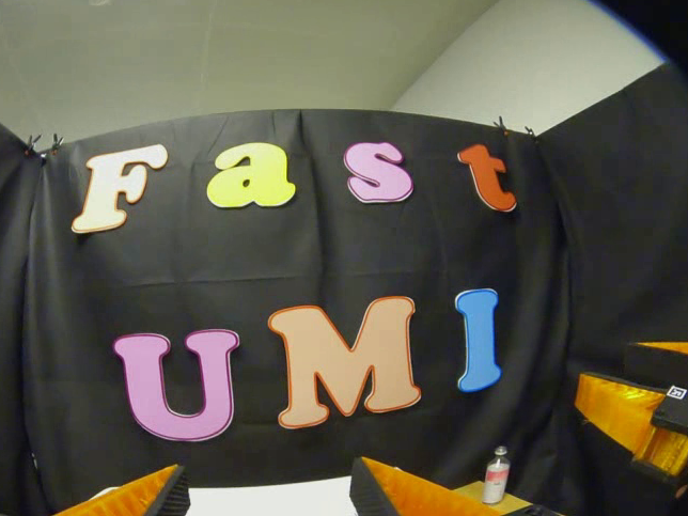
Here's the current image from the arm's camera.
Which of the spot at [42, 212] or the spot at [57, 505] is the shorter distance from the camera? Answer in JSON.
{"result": "spot at [57, 505]"}

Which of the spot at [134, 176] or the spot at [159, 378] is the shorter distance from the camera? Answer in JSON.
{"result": "spot at [159, 378]"}

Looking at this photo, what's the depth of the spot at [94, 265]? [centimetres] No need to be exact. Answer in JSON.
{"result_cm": 68}

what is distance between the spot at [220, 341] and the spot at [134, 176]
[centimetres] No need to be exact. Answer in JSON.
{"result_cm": 58}

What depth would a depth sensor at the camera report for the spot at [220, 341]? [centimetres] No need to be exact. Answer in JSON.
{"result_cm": 69}

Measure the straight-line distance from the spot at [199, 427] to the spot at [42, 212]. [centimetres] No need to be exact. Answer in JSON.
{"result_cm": 80}

